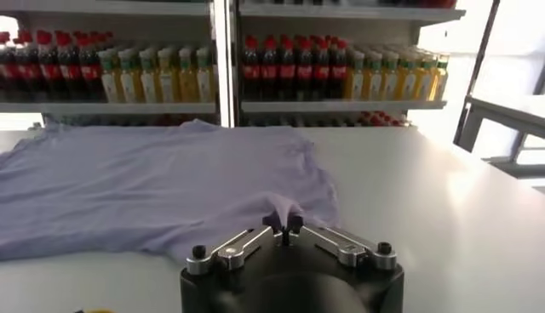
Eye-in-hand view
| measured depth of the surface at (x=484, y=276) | 10.5 in |
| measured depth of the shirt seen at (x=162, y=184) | 16.0 in |
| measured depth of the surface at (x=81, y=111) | 43.0 in |
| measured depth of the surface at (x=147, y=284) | 9.8 in |
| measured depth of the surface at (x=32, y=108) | 42.1 in |
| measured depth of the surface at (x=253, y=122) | 54.9 in |
